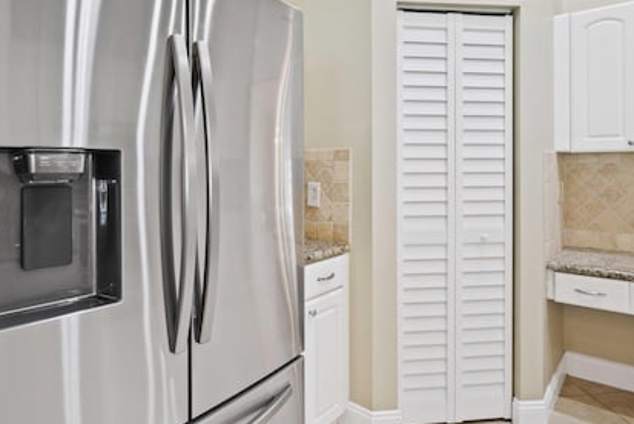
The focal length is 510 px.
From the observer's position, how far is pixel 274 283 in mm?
1421

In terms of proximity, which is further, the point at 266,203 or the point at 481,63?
the point at 481,63

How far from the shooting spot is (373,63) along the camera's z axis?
2.35 metres

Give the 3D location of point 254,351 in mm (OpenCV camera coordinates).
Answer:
(-166, 359, 1360)

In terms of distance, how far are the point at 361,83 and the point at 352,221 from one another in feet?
2.21

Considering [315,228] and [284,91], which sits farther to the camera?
[315,228]

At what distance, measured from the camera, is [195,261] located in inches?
44.2

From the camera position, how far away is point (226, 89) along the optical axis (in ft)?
4.04

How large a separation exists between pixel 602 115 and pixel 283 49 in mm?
2047

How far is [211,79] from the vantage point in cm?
114

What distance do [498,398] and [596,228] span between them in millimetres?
1195

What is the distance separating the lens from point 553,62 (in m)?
2.73

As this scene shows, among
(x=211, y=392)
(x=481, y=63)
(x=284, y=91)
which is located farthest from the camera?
(x=481, y=63)

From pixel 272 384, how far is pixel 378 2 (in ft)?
5.76

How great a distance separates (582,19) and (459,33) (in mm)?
782

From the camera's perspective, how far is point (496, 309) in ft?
8.55

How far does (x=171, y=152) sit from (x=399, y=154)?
155cm

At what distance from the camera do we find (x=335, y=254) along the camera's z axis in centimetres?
237

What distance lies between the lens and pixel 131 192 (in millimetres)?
1010

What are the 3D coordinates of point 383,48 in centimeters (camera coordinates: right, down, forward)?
(31, -78, 235)

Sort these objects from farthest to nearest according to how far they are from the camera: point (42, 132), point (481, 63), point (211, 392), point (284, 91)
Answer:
point (481, 63) → point (284, 91) → point (211, 392) → point (42, 132)

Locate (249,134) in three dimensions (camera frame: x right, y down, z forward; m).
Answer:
(-0.18, -0.21, 1.32)
